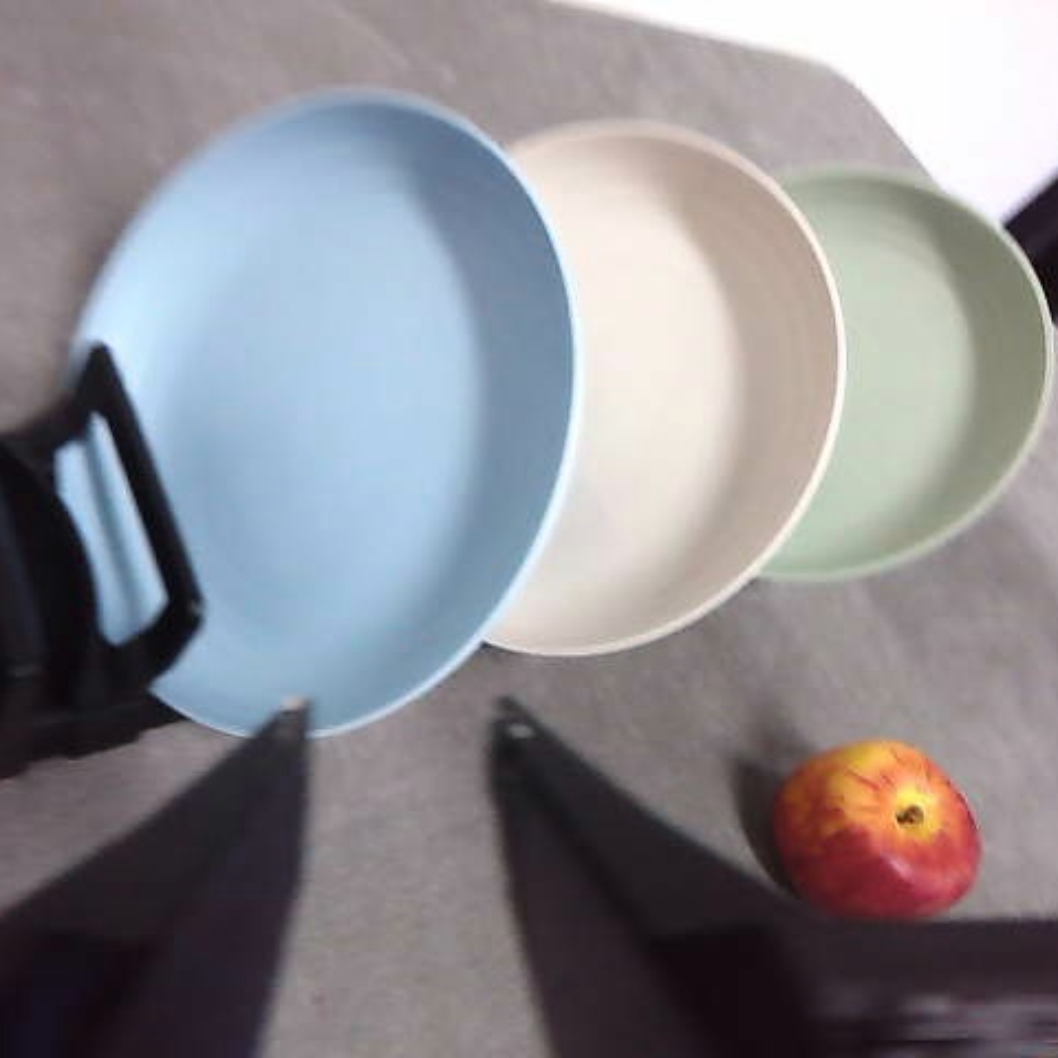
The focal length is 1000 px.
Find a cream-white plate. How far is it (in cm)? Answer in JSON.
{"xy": [697, 265], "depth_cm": 37.8}
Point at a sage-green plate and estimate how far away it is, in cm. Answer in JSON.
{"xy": [942, 296], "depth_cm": 47.0}
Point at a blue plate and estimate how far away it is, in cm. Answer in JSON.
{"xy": [333, 314], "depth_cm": 34.0}
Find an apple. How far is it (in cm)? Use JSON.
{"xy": [873, 825], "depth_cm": 38.9}
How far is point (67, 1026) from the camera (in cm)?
8.2
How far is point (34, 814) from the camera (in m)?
0.317
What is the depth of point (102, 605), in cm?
33.9
